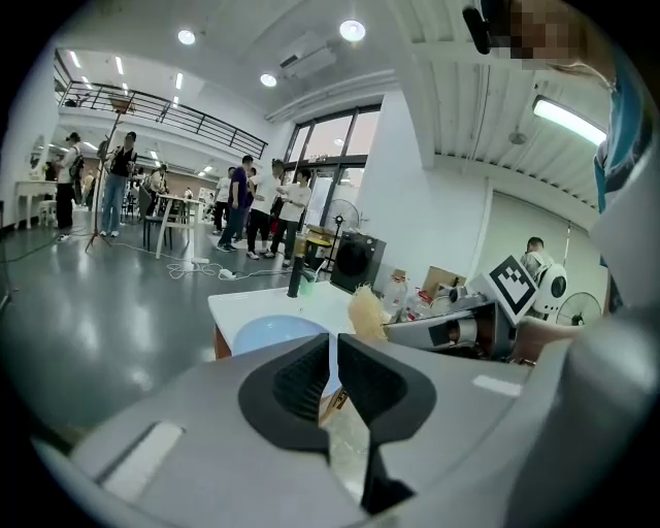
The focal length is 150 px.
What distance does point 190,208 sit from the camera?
1.788m

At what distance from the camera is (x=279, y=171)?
91.03 inches

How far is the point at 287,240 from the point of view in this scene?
2588 mm

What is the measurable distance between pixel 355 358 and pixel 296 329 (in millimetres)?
353

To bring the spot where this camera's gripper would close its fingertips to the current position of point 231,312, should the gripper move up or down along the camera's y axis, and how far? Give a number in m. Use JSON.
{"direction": "down", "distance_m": 0.097}

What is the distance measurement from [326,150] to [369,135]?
1290 mm

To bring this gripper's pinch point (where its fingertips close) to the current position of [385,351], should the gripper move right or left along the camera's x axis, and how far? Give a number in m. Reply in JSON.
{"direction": "right", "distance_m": 0.022}

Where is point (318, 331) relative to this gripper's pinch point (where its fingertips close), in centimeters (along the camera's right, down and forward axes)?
(-4.4, 14.0, 29.4)

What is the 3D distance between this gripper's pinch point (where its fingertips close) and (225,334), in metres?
0.361

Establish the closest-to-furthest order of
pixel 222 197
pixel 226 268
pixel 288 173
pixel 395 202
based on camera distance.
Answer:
pixel 226 268
pixel 395 202
pixel 222 197
pixel 288 173

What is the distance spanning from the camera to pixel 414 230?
2.427 meters

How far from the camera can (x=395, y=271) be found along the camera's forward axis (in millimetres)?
2570

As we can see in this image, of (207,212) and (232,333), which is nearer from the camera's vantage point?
(232,333)

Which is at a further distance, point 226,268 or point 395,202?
point 395,202

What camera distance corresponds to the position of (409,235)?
2473 millimetres

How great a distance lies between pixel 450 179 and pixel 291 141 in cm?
519.2

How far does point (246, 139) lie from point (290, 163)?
1.885 meters

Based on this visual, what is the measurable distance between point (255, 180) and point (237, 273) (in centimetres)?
147.4

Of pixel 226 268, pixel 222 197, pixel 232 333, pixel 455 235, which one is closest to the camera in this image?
pixel 232 333

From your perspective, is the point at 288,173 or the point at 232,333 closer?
the point at 232,333

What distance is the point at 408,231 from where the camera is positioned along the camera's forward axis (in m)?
2.478

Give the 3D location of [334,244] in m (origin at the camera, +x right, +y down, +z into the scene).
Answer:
(0.065, -0.329, 3.113)

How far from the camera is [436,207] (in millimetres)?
2206

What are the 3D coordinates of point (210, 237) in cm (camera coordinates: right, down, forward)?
(-243.5, -47.6, 267.6)

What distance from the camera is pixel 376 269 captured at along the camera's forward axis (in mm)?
2489

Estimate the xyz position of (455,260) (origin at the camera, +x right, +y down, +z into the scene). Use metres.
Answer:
(1.943, -0.013, 2.071)

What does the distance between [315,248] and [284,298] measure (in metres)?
2.234
